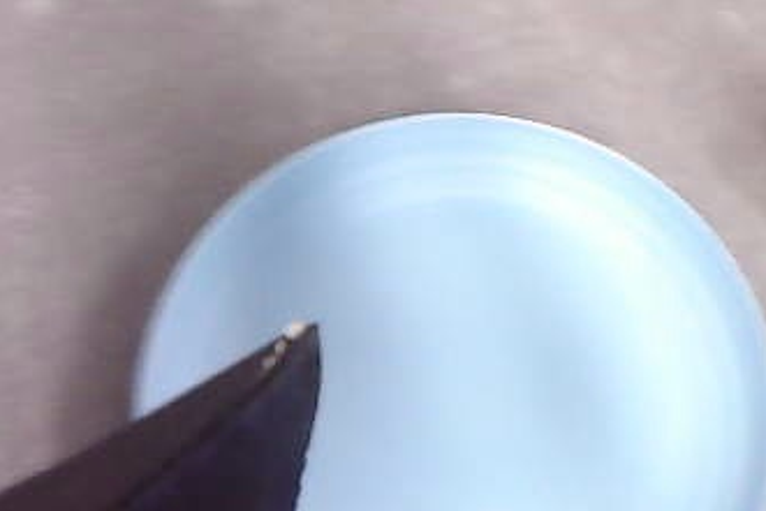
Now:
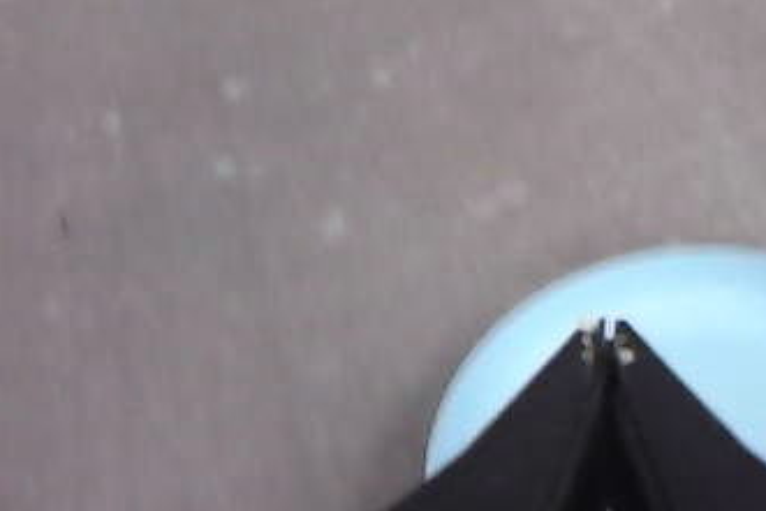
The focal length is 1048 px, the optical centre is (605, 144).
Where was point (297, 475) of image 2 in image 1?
out of view
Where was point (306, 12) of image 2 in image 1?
out of view
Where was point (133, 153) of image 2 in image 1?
out of view
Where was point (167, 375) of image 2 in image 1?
out of view
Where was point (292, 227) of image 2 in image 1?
out of view
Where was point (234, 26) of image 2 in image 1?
out of view
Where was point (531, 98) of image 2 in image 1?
out of view
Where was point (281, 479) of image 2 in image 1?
out of view
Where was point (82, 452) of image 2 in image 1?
out of view
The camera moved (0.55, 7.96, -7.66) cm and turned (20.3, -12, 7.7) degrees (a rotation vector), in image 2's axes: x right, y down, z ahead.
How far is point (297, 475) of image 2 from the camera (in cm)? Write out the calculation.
Same point in image 1: out of view, so can't triangulate
Depth by eye ≈ 39.5 cm
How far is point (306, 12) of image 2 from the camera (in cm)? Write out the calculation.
Same point in image 1: out of view, so can't triangulate
Depth by eye ≈ 66.7 cm
